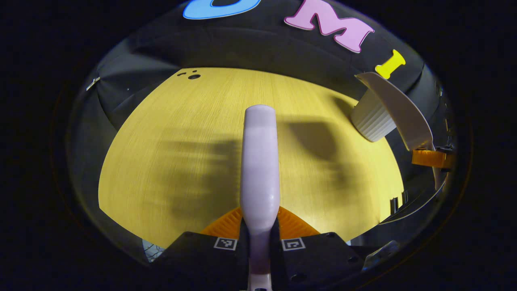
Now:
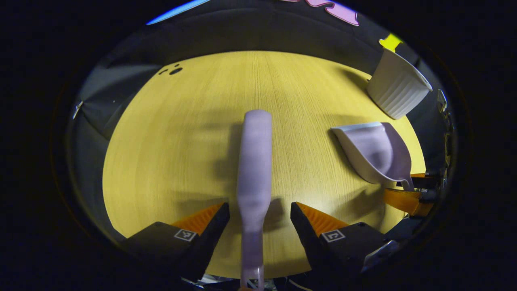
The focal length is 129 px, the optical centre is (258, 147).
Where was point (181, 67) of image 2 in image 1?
[198, 74]
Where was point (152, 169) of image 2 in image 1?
[168, 153]
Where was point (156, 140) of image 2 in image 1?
[175, 130]
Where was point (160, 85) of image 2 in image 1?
[178, 86]
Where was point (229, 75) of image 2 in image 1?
[240, 91]
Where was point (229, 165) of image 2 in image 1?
[236, 156]
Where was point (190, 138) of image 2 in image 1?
[207, 134]
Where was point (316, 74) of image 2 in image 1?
[309, 99]
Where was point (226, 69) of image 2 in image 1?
[238, 85]
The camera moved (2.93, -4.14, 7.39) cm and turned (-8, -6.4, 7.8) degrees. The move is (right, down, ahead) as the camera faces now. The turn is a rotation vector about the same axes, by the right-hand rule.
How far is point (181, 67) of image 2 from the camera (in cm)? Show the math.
Same point in image 1: (198, 74)
Lens distortion: too large to triangulate
Depth by eye ≈ 33.4 cm
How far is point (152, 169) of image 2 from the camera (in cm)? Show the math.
Same point in image 1: (168, 153)
Lens distortion: too large to triangulate
Depth by eye ≈ 17.4 cm
